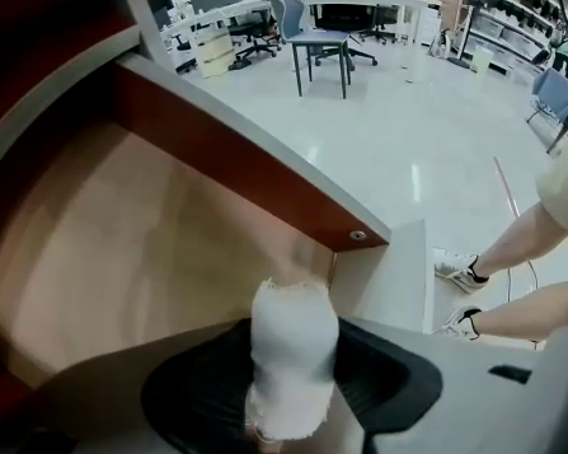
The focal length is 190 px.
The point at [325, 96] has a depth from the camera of 1.3 m.
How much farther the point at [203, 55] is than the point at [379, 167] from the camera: 0.9 m.
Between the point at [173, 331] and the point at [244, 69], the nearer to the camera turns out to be the point at [173, 331].
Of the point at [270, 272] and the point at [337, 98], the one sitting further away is the point at [337, 98].
